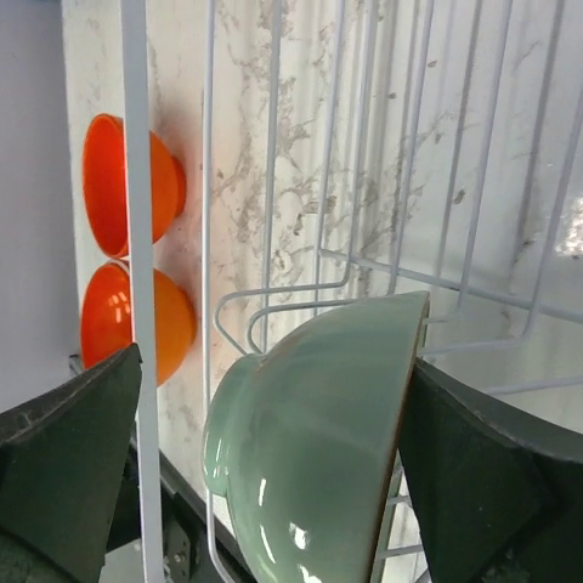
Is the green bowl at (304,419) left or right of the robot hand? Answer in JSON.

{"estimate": "right"}

